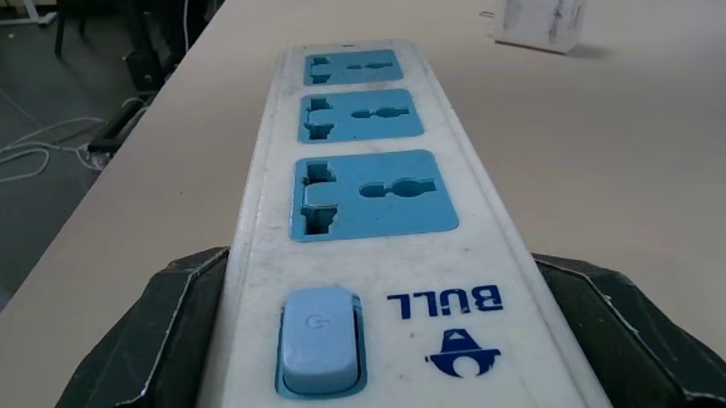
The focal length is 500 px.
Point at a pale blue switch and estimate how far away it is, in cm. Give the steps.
Position in the image: (319, 340)
Endpoints: (319, 288), (319, 397)
Size in pixels = 397 − 288 = 109 px
Real size ≈ 1.6 cm
Distance from the camera = focal length × real size ÷ size in pixels = 500 × 1.6 ÷ 109 = 7.3 cm
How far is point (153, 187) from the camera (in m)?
0.199
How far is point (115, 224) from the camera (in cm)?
18.0
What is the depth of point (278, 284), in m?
0.080
